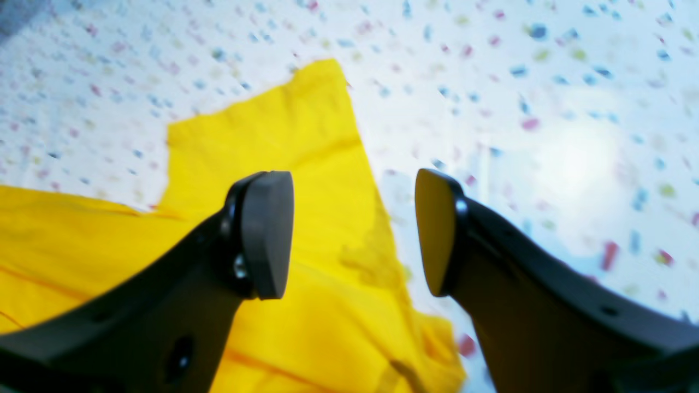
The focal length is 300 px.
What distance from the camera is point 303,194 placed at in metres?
0.262

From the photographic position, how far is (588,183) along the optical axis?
0.727 feet

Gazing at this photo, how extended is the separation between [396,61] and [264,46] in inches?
5.52

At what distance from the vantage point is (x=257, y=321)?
237 millimetres

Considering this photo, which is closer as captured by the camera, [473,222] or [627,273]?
[473,222]

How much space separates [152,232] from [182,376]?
27.4cm

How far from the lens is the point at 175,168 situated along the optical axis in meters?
0.300

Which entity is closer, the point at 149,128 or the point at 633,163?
the point at 633,163

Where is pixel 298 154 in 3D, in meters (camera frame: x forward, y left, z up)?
(0.272, 0.048, 0.039)

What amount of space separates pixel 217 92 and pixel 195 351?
0.984ft

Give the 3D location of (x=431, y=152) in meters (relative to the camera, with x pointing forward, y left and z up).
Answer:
(0.249, -0.067, 0.038)

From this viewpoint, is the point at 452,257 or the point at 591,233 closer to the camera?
the point at 452,257

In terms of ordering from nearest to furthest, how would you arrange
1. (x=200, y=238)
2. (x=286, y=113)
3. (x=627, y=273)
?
1. (x=200, y=238)
2. (x=627, y=273)
3. (x=286, y=113)

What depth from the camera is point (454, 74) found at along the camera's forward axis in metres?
0.263

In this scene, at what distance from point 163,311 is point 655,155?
0.310m

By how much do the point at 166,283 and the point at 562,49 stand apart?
32.0 cm

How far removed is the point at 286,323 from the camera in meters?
0.234

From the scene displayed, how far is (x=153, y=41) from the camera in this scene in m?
0.345

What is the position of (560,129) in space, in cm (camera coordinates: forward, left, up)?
(23.5, -16.5, 5.4)

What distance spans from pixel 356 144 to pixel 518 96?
139 mm

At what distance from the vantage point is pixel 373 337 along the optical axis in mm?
218

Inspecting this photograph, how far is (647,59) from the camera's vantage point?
0.769 ft

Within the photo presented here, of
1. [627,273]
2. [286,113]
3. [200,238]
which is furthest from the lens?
[286,113]
